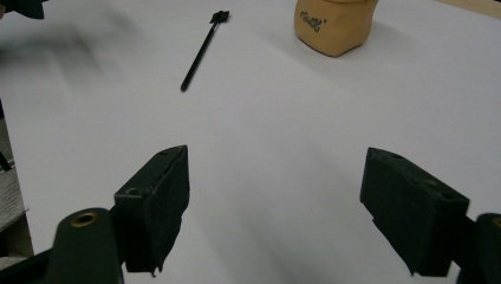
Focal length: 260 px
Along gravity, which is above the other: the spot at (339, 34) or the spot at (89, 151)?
The spot at (339, 34) is higher.

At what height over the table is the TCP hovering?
The tips are 3.0 inches up.

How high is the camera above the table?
The camera is at 6.7 inches.

